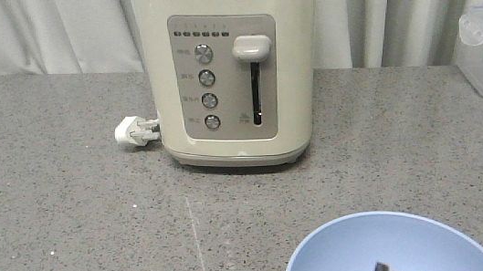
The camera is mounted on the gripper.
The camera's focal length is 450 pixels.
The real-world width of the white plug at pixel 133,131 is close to 4cm.
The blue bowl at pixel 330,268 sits 31cm from the camera.
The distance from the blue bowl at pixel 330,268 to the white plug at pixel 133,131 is 27cm.
